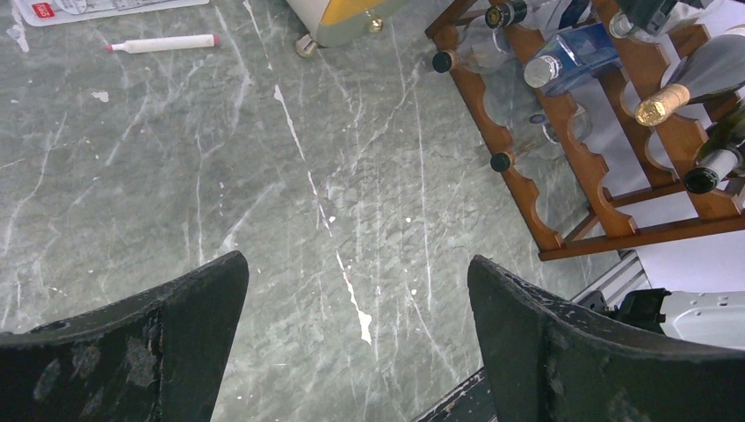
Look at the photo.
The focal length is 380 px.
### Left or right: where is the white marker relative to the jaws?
Left

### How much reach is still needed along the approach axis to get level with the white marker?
Around 12.7 inches

